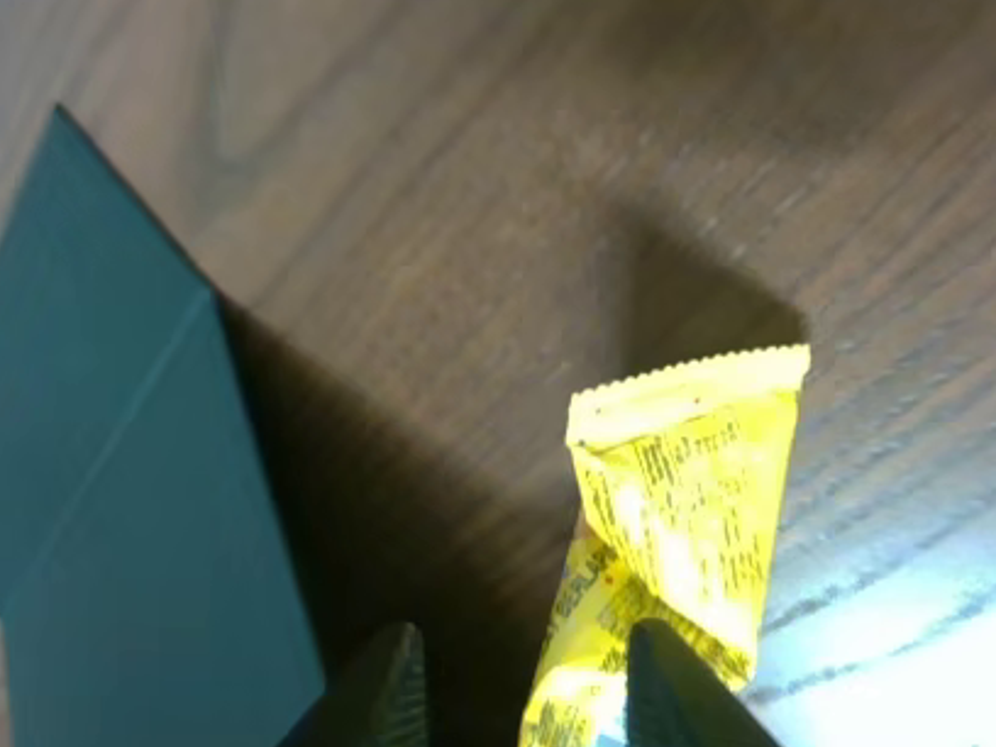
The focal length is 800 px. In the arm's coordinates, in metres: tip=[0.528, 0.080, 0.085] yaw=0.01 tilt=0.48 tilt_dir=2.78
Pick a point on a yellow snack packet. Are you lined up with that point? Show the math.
Yellow snack packet: pixel (682, 430)
Going straight down, the gripper lands at: (657, 502)
Offset right in the image ≈ 0.002 m
Offset up in the image ≈ 0.012 m
Image right, in the arm's axes = (cos(yaw), sin(yaw)) = (cos(0.01), sin(0.01)) = (1.000, 0.010)
Image up, in the arm's axes = (-sin(yaw), cos(yaw)) = (-0.010, 1.000)
Move = offset right · image right + offset up · image up = 0.002 · (1.000, 0.010) + 0.012 · (-0.010, 1.000) = (0.002, 0.012) m
New position = tip + move = (0.528, 0.080) + (0.002, 0.012) = (0.530, 0.092) m
Length of the move = √(0.002² + 0.012²) = 0.012 m
Lined up (within 0.02 m)? 0.012 < 0.02, so yes
